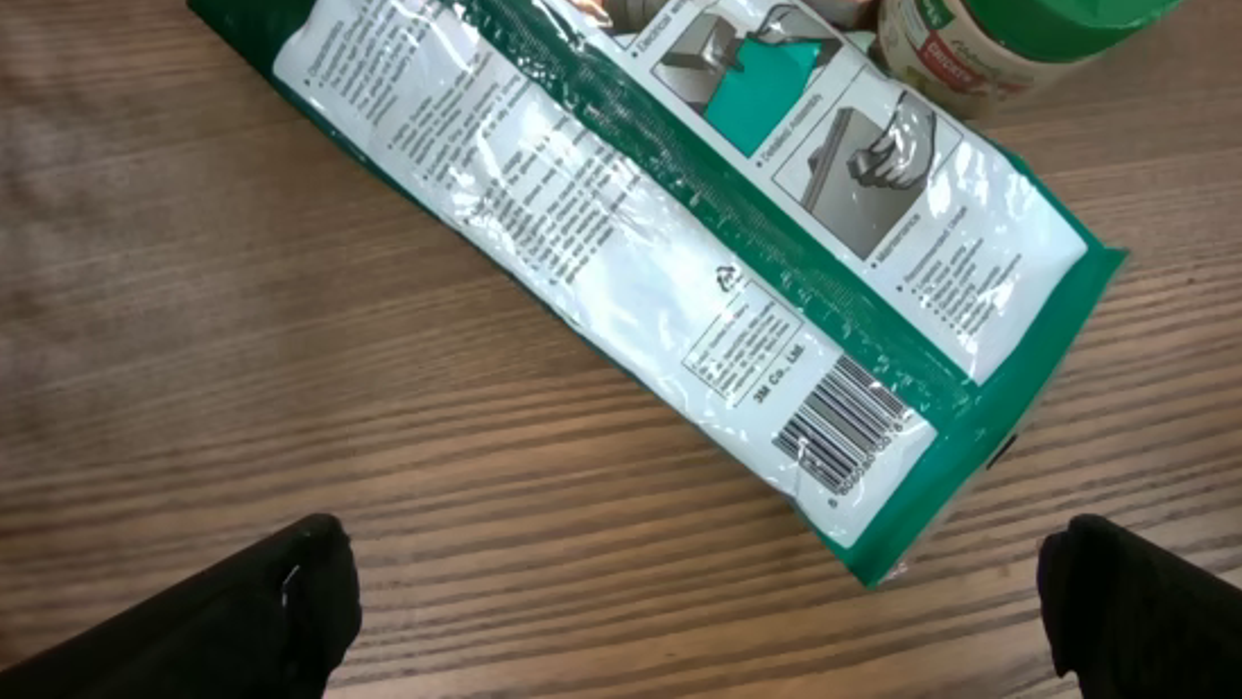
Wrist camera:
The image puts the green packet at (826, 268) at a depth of 0.224 meters.
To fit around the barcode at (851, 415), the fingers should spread 0.036 meters.
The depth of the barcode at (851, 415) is 0.230 meters.
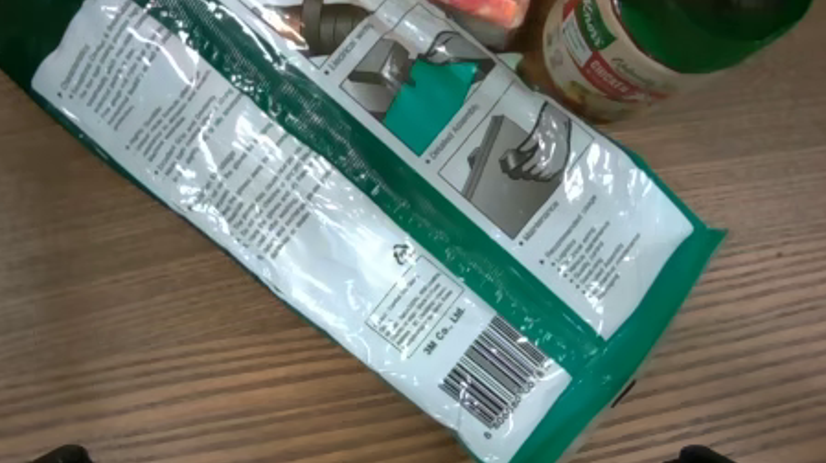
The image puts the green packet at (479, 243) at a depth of 0.224 meters.
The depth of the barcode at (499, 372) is 0.231 meters.
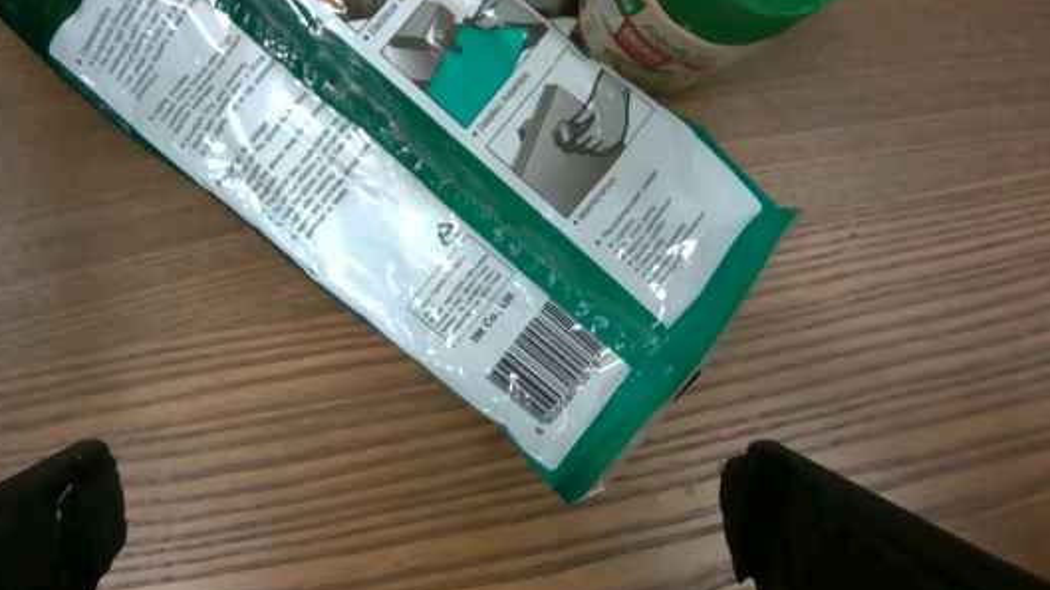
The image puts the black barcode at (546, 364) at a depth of 0.231 meters.
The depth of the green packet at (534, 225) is 0.224 meters.
